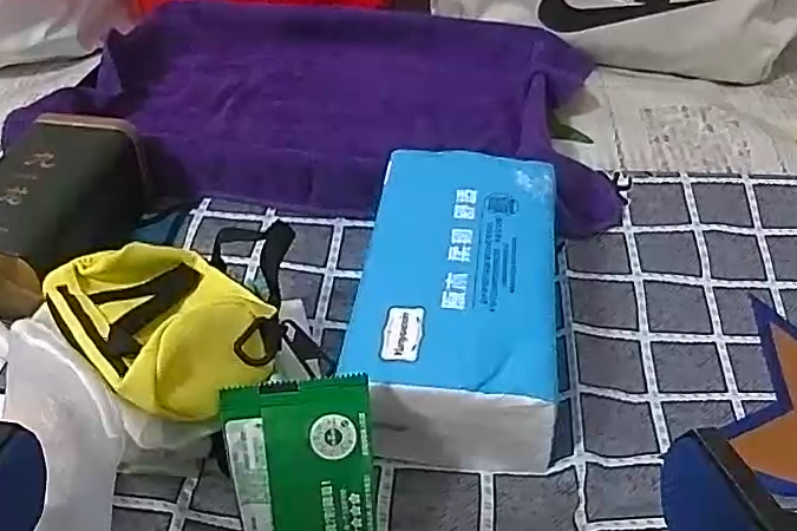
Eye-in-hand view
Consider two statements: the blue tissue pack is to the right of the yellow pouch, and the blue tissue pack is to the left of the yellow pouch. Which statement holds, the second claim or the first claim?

the first claim

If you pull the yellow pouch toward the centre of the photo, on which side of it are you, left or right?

right

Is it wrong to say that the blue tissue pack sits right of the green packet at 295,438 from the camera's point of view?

no

